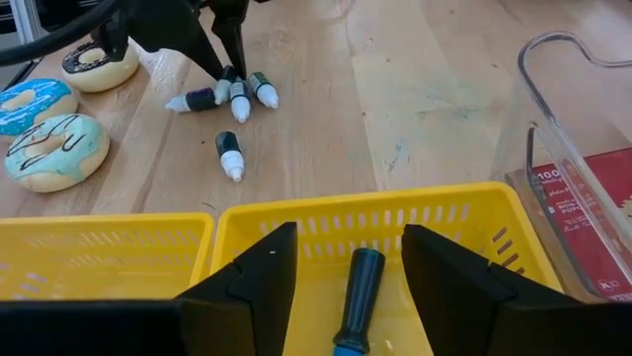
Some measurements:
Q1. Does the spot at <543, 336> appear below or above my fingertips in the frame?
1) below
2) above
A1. 1

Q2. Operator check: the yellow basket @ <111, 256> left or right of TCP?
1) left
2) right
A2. 1

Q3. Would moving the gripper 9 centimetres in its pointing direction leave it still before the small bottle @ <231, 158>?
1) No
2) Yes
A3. 2

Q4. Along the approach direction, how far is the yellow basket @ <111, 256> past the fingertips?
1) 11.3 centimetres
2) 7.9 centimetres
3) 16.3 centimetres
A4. 2

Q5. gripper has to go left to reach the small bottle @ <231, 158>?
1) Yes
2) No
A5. 1

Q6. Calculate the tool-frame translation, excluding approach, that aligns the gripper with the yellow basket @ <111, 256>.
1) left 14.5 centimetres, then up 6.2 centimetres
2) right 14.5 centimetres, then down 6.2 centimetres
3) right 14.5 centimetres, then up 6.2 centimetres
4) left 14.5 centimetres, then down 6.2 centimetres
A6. 4

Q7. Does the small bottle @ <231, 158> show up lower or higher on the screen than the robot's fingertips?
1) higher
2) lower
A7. 1

